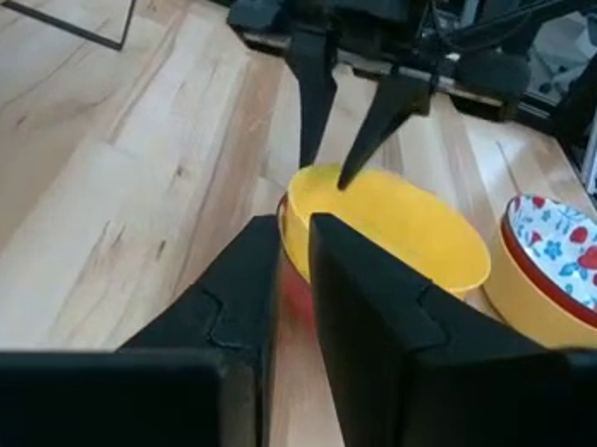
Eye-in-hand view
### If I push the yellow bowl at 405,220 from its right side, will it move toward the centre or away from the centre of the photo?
toward the centre

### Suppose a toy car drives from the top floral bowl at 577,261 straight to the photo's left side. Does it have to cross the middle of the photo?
yes

